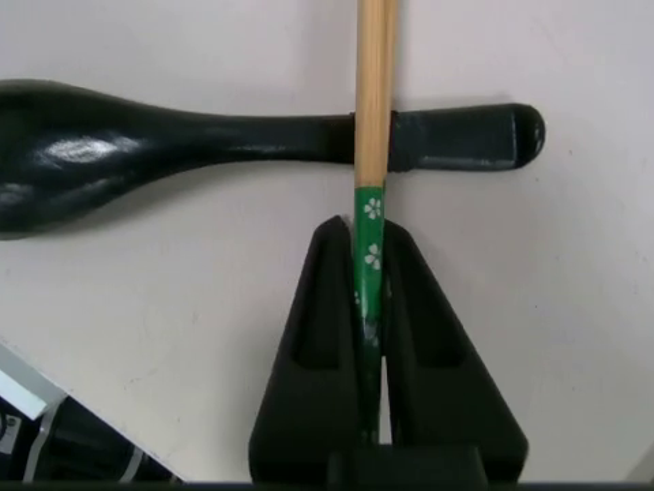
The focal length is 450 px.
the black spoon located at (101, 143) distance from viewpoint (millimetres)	100
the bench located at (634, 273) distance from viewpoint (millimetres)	138
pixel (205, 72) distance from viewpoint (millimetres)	124
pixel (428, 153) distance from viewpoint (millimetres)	117
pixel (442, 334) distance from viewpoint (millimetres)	88
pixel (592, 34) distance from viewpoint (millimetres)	136
